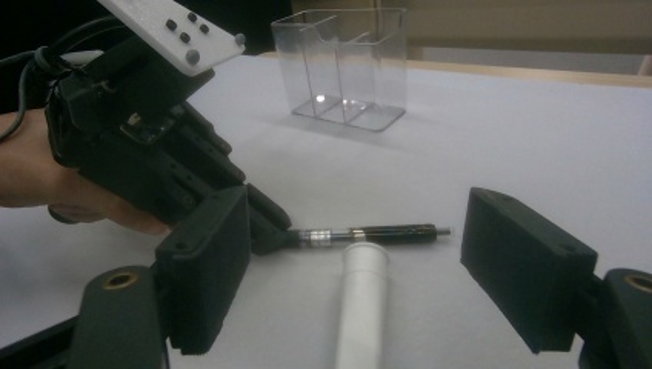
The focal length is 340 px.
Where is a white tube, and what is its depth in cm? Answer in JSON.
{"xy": [365, 255], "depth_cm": 17.8}
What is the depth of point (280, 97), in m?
0.45
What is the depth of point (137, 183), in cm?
16.4
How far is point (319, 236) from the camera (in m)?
0.22
